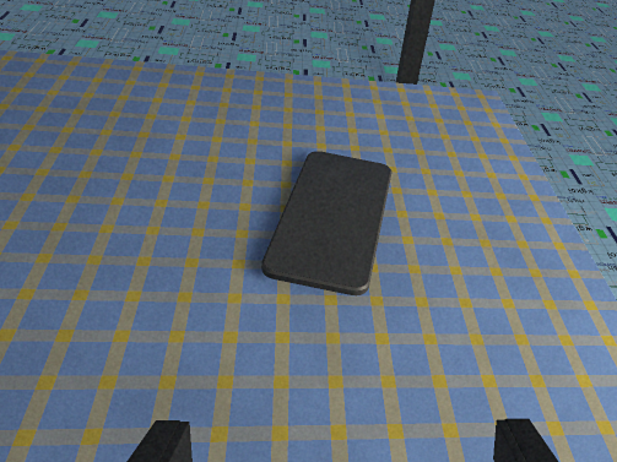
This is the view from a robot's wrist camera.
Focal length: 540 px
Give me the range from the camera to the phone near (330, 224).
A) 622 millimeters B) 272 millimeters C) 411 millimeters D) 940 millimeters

C)

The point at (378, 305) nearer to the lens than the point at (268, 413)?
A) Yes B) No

B)

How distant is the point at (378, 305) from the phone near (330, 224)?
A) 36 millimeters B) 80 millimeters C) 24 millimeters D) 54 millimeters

B)

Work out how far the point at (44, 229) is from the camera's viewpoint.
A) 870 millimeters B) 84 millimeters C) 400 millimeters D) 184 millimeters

C)

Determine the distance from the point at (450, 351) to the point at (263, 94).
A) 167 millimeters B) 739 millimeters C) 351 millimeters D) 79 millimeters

C)

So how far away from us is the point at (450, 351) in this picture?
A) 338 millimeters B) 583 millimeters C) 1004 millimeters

A)

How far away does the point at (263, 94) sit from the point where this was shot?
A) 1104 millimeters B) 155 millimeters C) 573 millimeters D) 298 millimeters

C)

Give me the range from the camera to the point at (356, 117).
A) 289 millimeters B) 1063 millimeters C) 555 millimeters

C)

